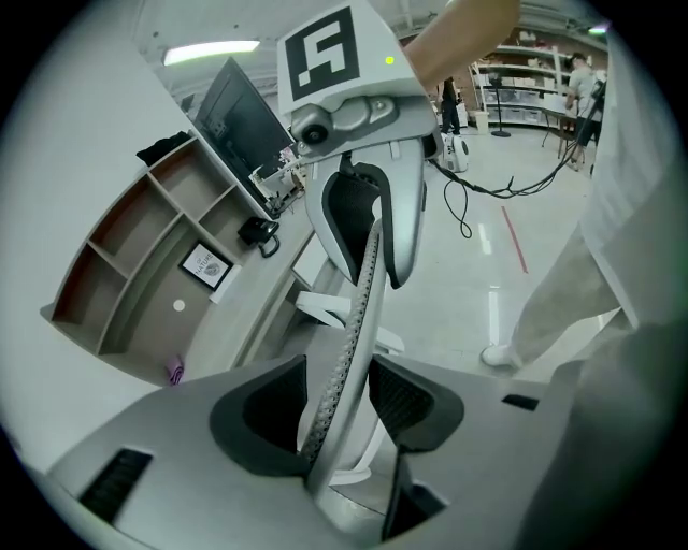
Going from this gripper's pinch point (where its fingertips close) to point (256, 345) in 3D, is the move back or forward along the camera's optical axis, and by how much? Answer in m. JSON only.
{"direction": "forward", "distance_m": 0.338}

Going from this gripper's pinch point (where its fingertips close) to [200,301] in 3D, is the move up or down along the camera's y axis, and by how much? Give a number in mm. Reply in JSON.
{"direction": "down", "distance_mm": 68}

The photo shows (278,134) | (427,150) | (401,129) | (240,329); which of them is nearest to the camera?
(401,129)

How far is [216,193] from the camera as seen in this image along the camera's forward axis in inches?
24.16

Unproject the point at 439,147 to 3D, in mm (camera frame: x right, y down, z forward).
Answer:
(77, -101, 98)

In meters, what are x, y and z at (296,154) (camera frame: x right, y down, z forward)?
(-0.800, -2.095, 2.372)

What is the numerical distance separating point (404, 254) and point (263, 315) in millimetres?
469

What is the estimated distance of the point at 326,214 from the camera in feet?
0.423

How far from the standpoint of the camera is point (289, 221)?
710mm

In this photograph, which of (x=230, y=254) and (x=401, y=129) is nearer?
(x=401, y=129)

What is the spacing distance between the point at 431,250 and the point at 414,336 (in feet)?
2.099

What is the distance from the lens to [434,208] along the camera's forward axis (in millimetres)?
1320

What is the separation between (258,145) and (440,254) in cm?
147.2

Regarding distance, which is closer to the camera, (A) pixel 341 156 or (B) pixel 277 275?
(A) pixel 341 156

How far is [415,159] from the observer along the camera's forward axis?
0.082 m

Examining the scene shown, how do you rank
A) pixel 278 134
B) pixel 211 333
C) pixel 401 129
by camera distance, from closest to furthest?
pixel 401 129 < pixel 211 333 < pixel 278 134

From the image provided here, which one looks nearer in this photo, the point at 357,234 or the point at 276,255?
the point at 357,234

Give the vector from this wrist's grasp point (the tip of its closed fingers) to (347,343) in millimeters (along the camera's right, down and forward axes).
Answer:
(-5, -8, -7)

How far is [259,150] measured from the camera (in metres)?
0.886

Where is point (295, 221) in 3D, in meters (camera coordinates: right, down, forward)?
(-0.210, -0.237, 0.686)

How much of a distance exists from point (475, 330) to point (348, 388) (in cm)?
95.6

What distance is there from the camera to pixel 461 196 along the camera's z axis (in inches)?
49.63

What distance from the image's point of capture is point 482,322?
0.701 meters

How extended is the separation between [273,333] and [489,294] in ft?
4.139

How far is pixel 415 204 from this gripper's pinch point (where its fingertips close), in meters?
0.105

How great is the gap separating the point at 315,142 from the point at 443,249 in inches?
48.22

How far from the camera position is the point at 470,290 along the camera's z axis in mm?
824
